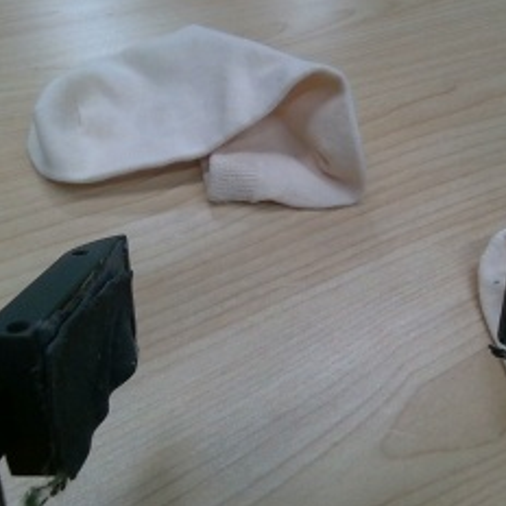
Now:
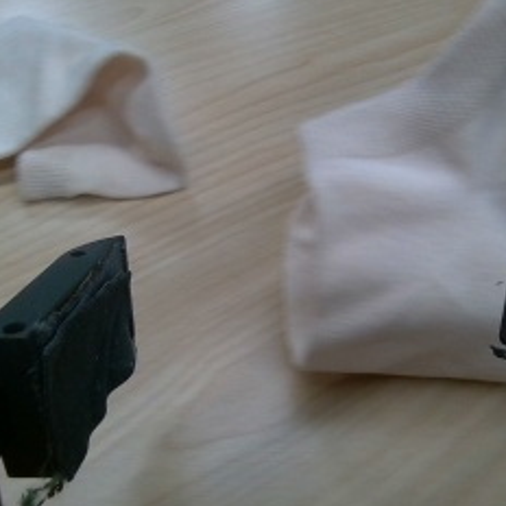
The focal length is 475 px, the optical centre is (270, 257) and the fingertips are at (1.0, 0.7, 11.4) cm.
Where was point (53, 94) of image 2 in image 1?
[243, 103]
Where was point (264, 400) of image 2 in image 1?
[472, 415]
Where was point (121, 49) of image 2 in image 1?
[319, 66]
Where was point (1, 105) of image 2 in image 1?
[185, 109]
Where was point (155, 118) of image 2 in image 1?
[343, 134]
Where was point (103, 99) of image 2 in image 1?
[283, 110]
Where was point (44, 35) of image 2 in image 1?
[227, 46]
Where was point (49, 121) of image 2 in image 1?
[240, 128]
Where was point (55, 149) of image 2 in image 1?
[241, 155]
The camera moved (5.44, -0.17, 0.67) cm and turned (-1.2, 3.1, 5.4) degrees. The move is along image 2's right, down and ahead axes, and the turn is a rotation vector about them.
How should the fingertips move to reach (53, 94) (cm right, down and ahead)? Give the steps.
In image 1: (243, 103)
Lens distortion: small
Without the rotation = (243, 103) rotated by (1.2, -3.1, -5.4) degrees = (202, 96)
Disparity in x = 202 − 53 = 149 px
Pixels from centre = 202 − 270 = -68 px
Depth = (focal length × move right − pixels from centre × move ahead) / disparity = (475 × 5.44 − (-68) × 0.67) / 149 = (2584 − (-45.56)) / 149 = 2629.56 / 149 = 17.6 cm
Right of the camera = (x − centre x) × depth / focal length = (53 − 270) × 17.6 / 475 = -8.0 cm
Down from the camera = (y − centre y) × depth / focal length = (94 − 257) × 17.6 / 475 = -6.0 cm
From the fingertips = (right, down, depth) − fingertips = (-8.0, -6.0, 17.6) − (1.0, 0.7, 11.4) = (-9.0, -6.7, 6.2) cm
Between the fingers? no
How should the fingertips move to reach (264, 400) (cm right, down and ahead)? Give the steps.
In image 1: (472, 415)
Lens distortion: small
Without the rotation = (472, 415) rotated by (1.2, -3.1, -5.4) degrees = (454, 383)
Disparity in x = 454 − 264 = 190 px
Pixels from centre = 454 − 270 = 184 px
Depth = (focal length × move right − pixels from centre × move ahead) / disparity = (475 × 5.44 − 184 × 0.67) / 190 = (2584 − 123.28) / 190 = 2460.72 / 190 = 13.0 cm
Right of the camera = (x − centre x) × depth / focal length = (264 − 270) × 13.0 / 475 = -0.2 cm
Down from the camera = (y − centre y) × depth / focal length = (400 − 257) × 13.0 / 475 = 3.9 cm
From the fingertips = (right, down, depth) − fingertips = (-0.2, 3.9, 13.0) − (1.0, 0.7, 11.4) = (-1.2, 3.2, 1.6) cm
Between the fingers? no
